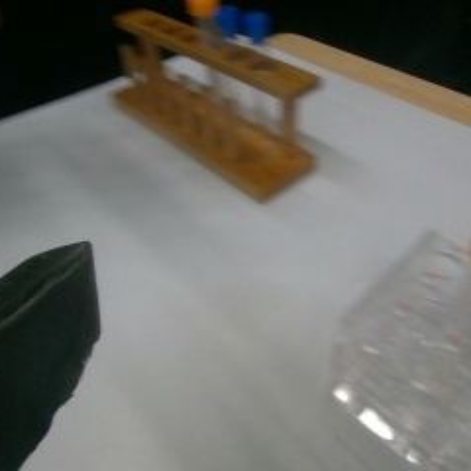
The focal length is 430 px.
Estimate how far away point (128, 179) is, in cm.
37.8
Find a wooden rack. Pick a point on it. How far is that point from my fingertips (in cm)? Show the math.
Where the fingertips would meet: pixel (294, 259), depth ~ 11.2 cm
Wooden rack: pixel (248, 150), depth ~ 37.6 cm
Ahead = object depth - fingertip depth = 37.6 - 11.2 = 26.4 cm
Right of the fingertips ~ -1.9 cm
Down from the fingertips ~ -8.1 cm
Total distance = sqrt(ahead**2 + right**2 + down**2) = sqrt(26.4**2 + (-1.9)**2 + (-8.1)**2) = 27.7 cm
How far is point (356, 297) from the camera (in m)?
0.280
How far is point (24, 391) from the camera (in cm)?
6.4
